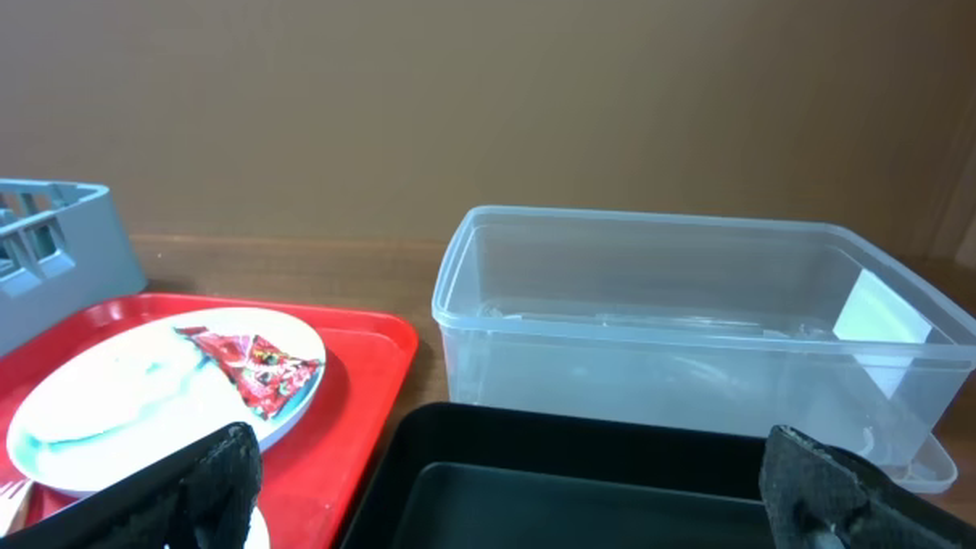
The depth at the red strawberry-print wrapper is 37 cm.
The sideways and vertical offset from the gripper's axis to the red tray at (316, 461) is 12 cm left and 18 cm down.
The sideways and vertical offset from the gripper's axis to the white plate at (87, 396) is 29 cm left and 16 cm down.
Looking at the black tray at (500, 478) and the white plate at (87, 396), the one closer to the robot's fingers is the black tray.
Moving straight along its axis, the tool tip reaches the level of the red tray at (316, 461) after 17 cm.
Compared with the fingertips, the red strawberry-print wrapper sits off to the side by 17 cm left.
